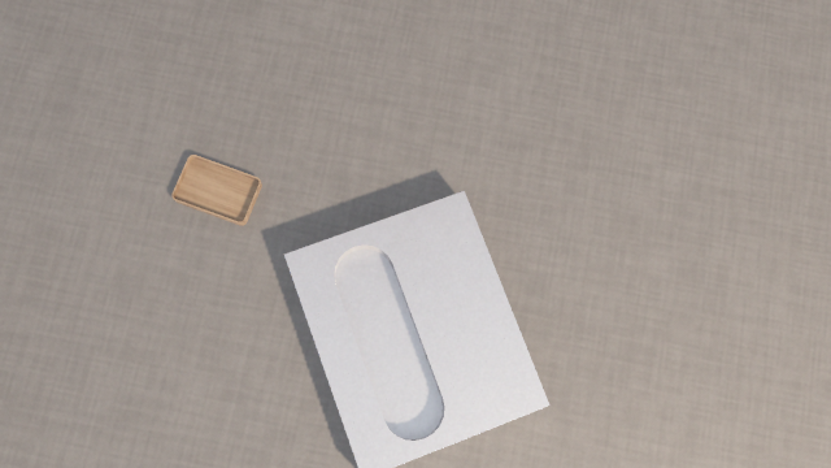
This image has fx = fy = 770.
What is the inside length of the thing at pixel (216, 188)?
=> 7 centimetres
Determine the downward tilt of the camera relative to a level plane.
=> 78 deg
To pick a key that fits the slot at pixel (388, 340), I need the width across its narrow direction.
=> 5 centimetres
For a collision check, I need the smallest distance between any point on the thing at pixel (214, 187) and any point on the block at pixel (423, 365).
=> 5 centimetres
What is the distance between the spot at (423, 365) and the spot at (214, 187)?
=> 26 centimetres
